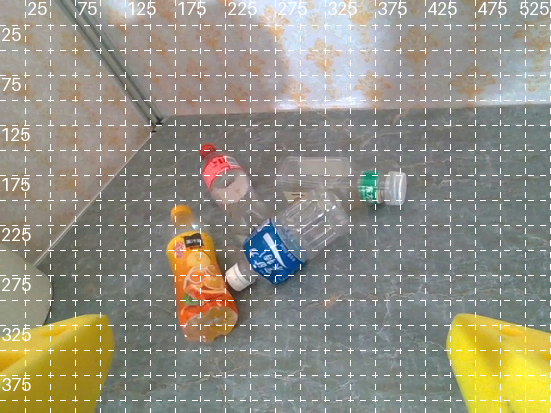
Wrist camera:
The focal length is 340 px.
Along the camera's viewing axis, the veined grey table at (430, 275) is 35.1 centimetres out.
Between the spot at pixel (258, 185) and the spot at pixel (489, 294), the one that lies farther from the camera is the spot at pixel (258, 185).
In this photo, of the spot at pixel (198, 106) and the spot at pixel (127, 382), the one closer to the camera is the spot at pixel (127, 382).
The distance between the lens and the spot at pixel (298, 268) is 39.0 centimetres.
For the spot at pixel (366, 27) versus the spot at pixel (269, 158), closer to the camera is the spot at pixel (366, 27).
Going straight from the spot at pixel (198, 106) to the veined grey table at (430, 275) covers 62.5 centimetres.
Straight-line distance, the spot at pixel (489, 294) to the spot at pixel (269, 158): 37.3 centimetres.
